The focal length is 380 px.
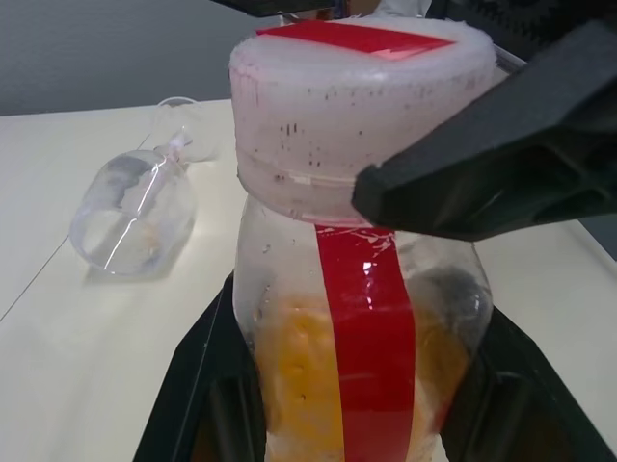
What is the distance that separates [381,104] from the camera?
4.9 centimetres

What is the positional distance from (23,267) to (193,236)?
0.129 meters

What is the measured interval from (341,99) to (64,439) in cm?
21.7

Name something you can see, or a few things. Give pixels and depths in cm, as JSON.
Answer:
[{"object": "orange drink", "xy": [298, 374], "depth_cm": 6.1}]

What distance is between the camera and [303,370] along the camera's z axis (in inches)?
2.37

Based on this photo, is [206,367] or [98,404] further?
[98,404]

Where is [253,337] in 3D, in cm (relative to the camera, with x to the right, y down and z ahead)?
(-1.0, 1.8, 6.5)

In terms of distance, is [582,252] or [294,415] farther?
[582,252]

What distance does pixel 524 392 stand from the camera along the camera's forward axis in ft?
0.191

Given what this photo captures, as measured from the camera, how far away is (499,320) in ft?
0.222

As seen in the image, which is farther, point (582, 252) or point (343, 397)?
point (582, 252)

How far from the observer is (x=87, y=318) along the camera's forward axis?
0.797 feet

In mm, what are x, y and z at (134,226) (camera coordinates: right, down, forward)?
(-142, -3, 306)

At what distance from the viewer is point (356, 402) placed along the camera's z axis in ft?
0.198

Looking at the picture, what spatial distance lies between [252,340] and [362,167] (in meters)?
0.034

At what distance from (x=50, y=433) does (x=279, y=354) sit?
19.2 centimetres

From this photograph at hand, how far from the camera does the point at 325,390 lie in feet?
0.199

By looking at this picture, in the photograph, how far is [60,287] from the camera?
266mm
